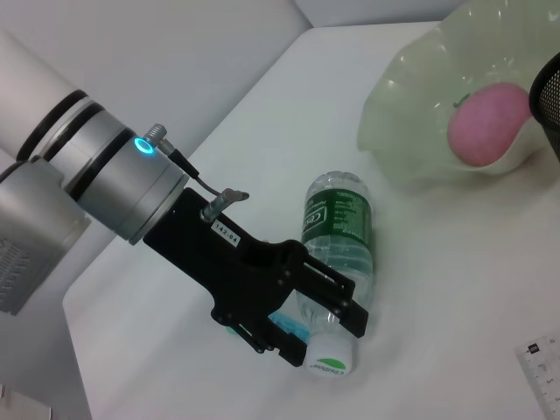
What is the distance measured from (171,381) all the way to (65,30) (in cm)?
52.3

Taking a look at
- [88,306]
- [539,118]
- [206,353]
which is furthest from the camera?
[88,306]

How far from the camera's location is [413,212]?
45.3 cm

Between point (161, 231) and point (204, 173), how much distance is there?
1.503 feet

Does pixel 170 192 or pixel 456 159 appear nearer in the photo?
pixel 170 192

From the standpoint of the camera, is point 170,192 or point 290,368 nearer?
point 170,192

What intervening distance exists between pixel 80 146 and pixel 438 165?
241mm

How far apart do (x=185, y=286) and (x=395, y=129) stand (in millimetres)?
299

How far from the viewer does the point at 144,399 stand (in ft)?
1.724

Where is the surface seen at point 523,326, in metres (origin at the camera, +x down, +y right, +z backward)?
(0.071, 0.146, -0.328)

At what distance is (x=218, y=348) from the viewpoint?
1.650ft

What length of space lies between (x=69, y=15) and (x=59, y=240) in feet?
1.930

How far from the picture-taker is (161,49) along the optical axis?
32.17 inches

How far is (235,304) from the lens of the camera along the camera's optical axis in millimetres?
345

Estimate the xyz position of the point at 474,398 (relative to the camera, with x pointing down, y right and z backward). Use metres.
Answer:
(0.112, 0.113, -0.319)

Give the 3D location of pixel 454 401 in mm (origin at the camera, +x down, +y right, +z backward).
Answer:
(116, 103, -326)

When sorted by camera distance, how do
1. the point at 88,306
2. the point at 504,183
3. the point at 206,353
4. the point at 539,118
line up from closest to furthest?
the point at 539,118 < the point at 504,183 < the point at 206,353 < the point at 88,306

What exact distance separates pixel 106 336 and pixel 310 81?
1.425ft

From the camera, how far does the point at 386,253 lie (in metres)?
0.442

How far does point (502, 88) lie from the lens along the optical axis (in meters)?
0.396

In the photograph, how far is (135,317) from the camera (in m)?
0.641

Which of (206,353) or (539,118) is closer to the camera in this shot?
(539,118)

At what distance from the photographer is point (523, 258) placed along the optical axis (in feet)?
1.175
